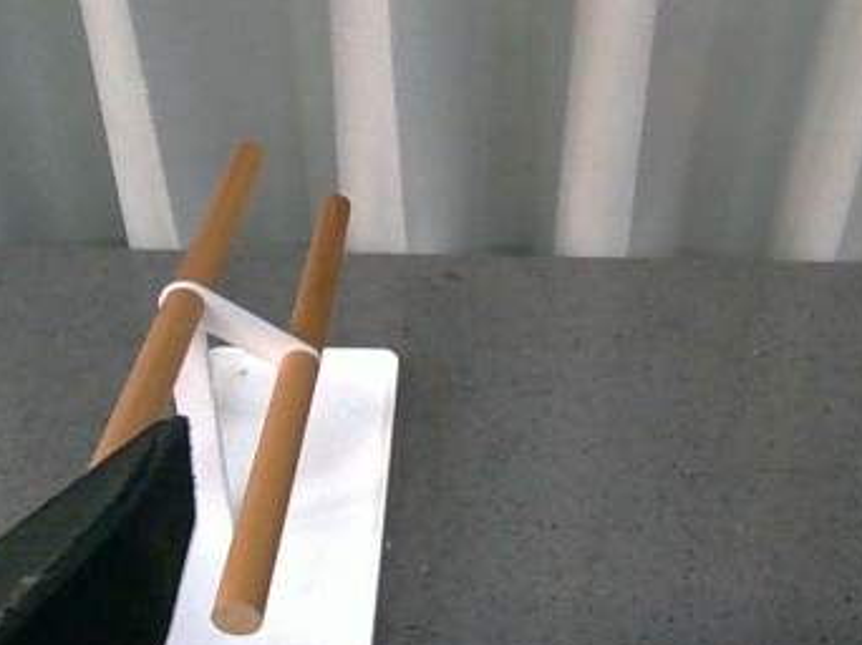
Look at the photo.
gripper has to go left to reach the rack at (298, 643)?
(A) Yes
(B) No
A

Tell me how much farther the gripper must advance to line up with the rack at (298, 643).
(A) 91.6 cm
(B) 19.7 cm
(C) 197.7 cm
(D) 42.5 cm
B

